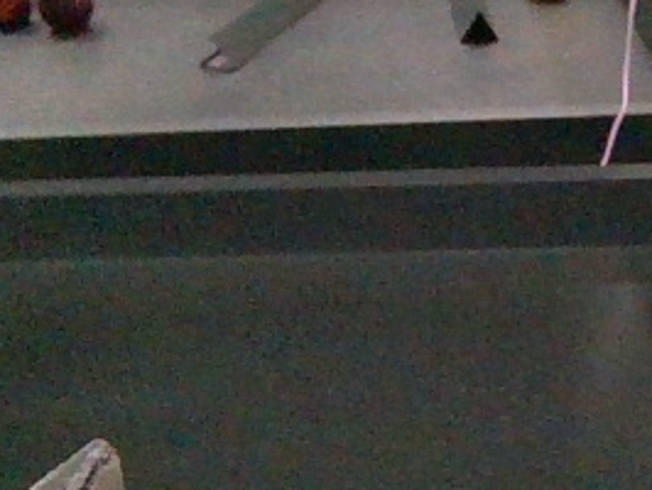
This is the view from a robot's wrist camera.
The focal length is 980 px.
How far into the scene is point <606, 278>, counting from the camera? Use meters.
It's roughly 0.81 m from the lens.
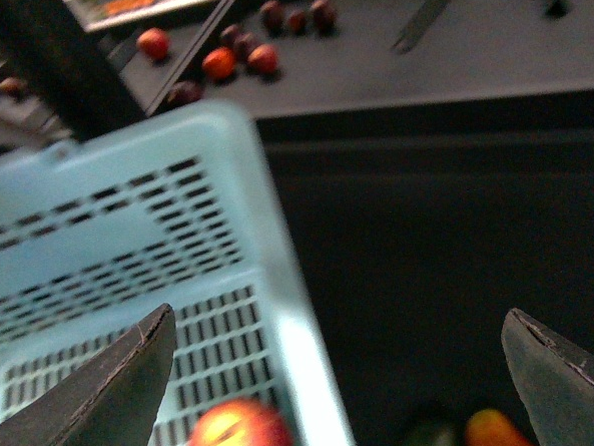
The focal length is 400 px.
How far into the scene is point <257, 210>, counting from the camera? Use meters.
It's roughly 0.23 m from the lens.
